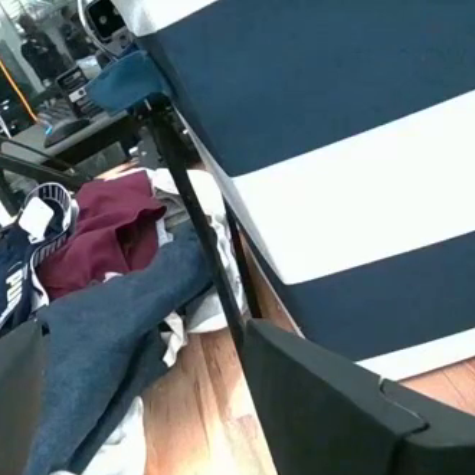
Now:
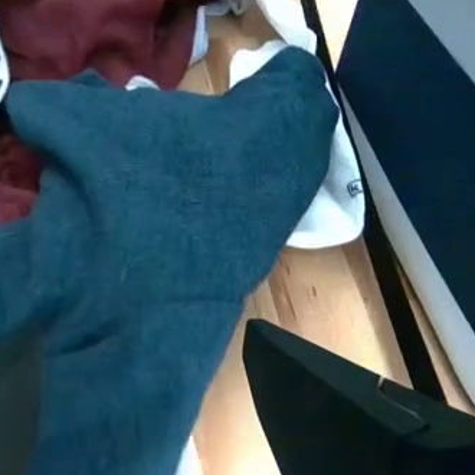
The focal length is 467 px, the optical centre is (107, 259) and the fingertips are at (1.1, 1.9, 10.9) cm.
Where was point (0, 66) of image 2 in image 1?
[44, 297]
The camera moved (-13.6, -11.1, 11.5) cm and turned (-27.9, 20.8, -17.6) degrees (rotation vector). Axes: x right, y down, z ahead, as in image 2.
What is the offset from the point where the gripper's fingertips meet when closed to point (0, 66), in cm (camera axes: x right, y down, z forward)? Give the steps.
In image 1: (44, 297)
Lens distortion: small
Without the rotation = (44, 297) rotated by (27.9, -20.8, 17.6) degrees = (-135, -11)
Parallax in x = -135 − 0 = -135 px
Pixels from centre = -135 − 107 = -242 px
Depth = (focal length × move right − pixels from centre × move ahead) / parallax = (467 × (-13.6) − (-242) × 11.5) / (-135) = (-6351.2 − (-2783)) / (-135) = -3568.2 / (-135) = 26.4 cm
Right of the camera = (x − centre x) × depth / focal length = (0 − 107) × 26.4 / 467 = -6.0 cm
Down from the camera = (y − centre y) × depth / focal length = (66 − 259) × 26.4 / 467 = -10.9 cm
From the fingertips = (right, down, depth) − fingertips = (-6.0, -10.9, 26.4) − (1.1, 1.9, 10.9) = (-7.1, -12.8, 15.5) cm
Between the fingers? no
